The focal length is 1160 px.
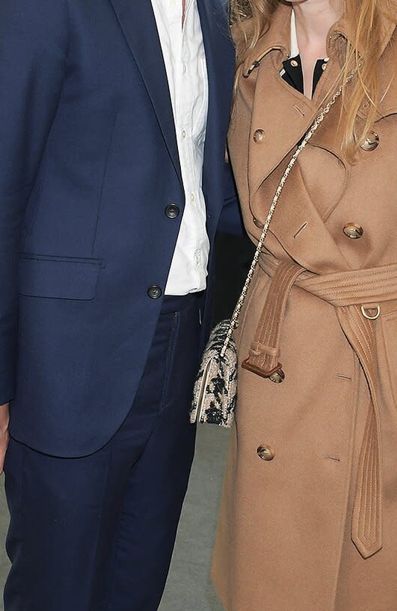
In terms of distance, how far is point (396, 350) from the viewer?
1630 mm

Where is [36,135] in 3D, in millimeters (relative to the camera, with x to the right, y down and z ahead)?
(-210, -220, 1533)

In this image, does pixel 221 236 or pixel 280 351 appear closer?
pixel 280 351

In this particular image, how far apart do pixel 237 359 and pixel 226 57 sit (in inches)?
18.0

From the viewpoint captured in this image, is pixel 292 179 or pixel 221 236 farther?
pixel 221 236

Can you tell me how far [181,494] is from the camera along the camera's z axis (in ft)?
6.23

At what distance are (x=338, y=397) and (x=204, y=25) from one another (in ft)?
1.94

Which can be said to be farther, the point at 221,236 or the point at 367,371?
the point at 221,236

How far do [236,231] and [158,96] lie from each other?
34cm

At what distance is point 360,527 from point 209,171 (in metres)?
0.58

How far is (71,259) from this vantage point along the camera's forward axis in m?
1.58

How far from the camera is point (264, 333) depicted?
1706 mm

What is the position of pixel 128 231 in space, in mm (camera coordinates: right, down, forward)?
(-94, -99, 1586)

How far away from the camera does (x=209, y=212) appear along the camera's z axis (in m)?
1.79

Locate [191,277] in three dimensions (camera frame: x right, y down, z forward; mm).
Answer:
(-11, -41, 1718)

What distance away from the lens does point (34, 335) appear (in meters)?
1.61

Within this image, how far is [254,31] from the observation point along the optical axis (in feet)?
5.84

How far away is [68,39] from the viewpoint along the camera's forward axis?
5.08ft

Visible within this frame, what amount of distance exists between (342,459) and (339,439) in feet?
0.10

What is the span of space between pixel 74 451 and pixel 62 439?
0.9 inches

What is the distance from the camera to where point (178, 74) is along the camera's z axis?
168 centimetres
